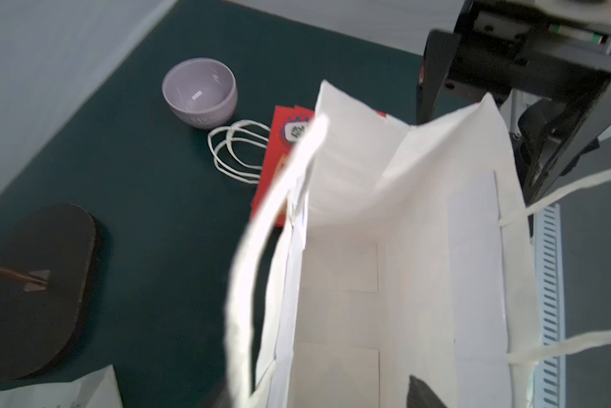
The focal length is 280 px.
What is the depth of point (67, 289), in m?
0.359
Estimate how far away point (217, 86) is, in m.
0.481
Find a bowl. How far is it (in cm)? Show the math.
Position in the image: (197, 87)
Edges: (189, 59), (214, 127)
Span in the image = √((214 - 189)² + (127 - 59)²) = 72 px
Actual span ≈ 11.9 cm
Distance = focal length × actual span / span in the image = 280 × 11.9 / 72 = 46.3 cm
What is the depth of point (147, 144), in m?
0.470
